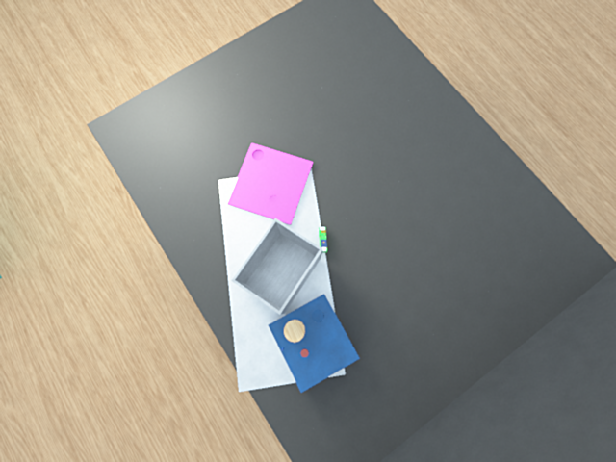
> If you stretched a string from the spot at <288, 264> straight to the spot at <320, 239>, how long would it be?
12.3 cm
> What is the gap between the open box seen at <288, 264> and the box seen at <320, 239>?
1.1 cm
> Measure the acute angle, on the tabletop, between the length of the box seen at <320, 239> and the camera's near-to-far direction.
2 degrees
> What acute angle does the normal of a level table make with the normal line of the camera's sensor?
13 degrees
